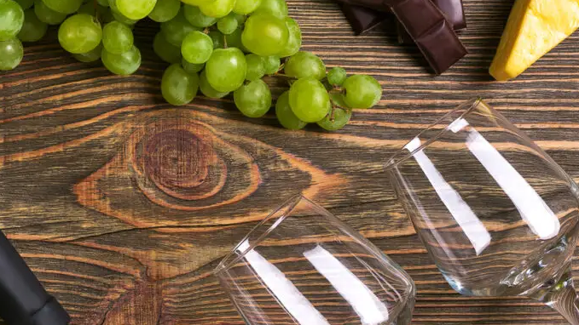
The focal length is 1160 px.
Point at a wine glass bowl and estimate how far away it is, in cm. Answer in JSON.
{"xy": [488, 204], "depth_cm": 58.3}
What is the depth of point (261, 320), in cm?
57.3
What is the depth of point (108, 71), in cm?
67.2
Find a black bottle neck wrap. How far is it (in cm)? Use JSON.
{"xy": [7, 284], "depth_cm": 57.8}
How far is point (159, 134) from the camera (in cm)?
67.0
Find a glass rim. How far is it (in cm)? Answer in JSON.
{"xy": [435, 137], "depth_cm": 58.8}
